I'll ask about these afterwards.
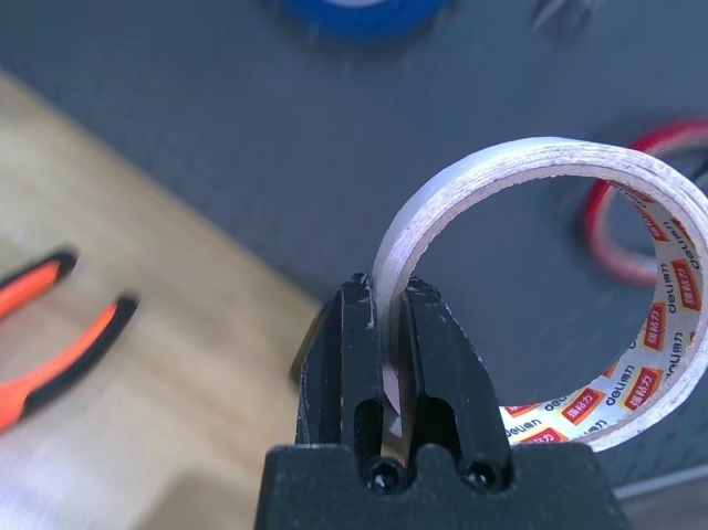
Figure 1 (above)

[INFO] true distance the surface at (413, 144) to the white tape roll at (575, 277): 13 centimeters
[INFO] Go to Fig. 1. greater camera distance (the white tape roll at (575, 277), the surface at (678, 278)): the white tape roll at (575, 277)
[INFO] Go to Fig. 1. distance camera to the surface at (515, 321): 30 centimeters
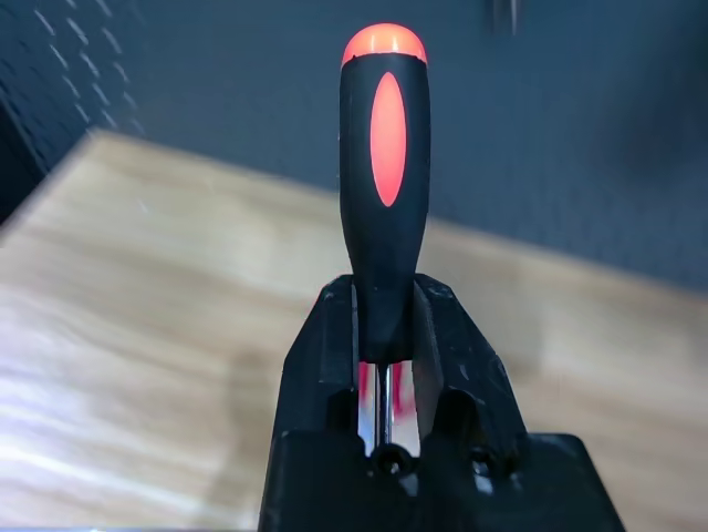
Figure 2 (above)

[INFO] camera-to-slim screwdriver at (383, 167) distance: 11 centimeters
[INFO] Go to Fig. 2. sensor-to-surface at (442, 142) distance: 29 centimeters
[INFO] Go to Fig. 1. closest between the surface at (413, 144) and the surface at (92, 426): the surface at (92, 426)
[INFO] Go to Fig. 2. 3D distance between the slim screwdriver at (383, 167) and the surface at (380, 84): 2 centimeters
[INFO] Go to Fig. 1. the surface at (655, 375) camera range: 12 centimeters
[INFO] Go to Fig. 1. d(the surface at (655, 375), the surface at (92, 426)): 23 centimeters
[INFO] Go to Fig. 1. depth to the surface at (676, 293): 12 centimeters
